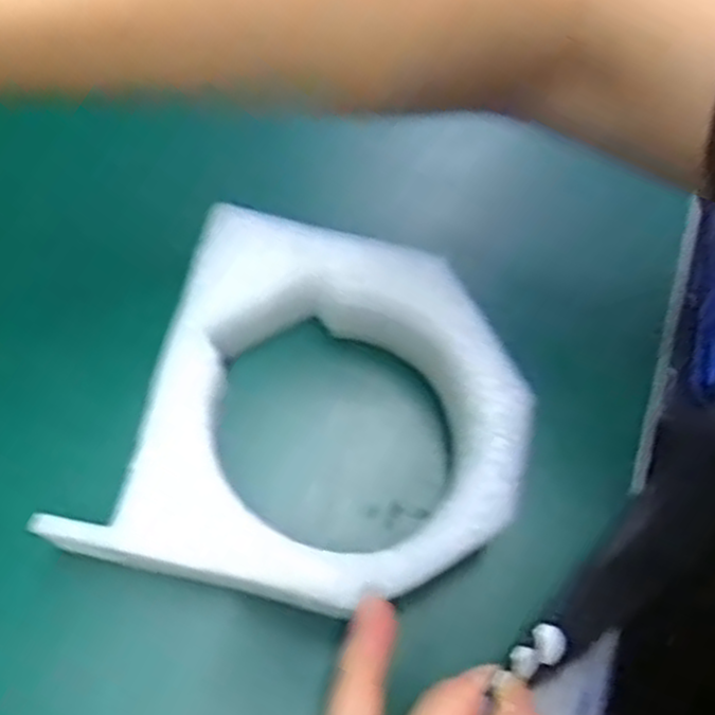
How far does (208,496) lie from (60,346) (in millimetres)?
131

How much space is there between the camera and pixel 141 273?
0.348 metres

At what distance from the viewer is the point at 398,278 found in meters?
0.284

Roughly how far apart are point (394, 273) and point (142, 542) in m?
0.119

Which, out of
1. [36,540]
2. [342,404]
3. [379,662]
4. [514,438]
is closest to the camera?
[379,662]

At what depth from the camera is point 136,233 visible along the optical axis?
34.1cm

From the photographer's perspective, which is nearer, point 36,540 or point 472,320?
point 472,320

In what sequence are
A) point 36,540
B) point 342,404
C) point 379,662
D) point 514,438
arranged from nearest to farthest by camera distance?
point 379,662, point 514,438, point 342,404, point 36,540

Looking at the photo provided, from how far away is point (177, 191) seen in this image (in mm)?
332

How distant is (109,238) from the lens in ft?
1.120

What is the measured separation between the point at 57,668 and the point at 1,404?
11.4 centimetres

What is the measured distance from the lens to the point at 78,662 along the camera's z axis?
33.8cm

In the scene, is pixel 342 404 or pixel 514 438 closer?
pixel 514 438

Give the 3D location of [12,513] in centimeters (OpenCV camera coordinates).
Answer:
(-14.7, 6.6, 34.6)

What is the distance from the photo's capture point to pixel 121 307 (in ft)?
1.155

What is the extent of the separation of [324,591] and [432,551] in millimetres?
35

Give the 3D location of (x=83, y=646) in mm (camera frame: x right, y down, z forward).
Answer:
(-116, 122, 342)

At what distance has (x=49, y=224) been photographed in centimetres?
33.7

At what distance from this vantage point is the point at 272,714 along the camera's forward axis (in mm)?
347

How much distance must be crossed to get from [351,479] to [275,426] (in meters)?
0.035

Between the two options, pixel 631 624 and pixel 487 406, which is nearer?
pixel 487 406

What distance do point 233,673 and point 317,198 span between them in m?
0.201

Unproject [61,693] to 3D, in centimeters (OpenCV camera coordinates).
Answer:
(-12.2, 13.9, 33.1)
